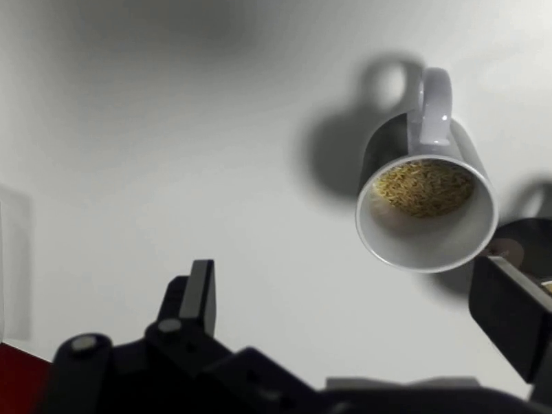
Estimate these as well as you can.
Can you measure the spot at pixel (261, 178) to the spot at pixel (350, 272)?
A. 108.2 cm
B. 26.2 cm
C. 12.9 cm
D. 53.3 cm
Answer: C
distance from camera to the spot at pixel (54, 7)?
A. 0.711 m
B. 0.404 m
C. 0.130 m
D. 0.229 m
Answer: B
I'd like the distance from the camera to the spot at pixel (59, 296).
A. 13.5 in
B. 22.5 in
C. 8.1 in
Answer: B
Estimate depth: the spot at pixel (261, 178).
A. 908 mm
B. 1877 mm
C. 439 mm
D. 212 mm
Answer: C
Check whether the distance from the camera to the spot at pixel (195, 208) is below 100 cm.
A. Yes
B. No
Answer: A
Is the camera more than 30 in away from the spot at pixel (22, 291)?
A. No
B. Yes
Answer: A
